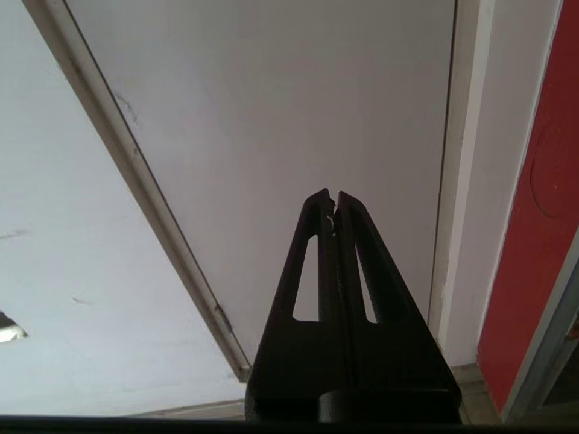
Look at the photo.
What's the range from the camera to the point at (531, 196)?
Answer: Approximately 0.656 m.
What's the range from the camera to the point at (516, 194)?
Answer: Approximately 0.700 m.
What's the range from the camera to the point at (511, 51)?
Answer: Approximately 0.545 m.
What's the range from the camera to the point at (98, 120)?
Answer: Approximately 0.591 m.
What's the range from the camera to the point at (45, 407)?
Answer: Approximately 1.164 m.
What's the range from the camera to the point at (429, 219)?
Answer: Approximately 0.789 m.
